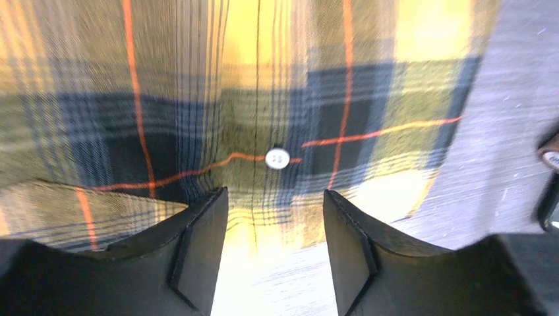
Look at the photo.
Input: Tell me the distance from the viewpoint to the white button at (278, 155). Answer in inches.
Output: 7.2 inches
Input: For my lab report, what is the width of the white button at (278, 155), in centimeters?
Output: 1.6 centimeters
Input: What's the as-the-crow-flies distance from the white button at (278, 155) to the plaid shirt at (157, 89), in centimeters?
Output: 7.9 centimeters
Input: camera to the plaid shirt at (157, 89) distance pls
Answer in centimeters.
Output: 14.8 centimeters
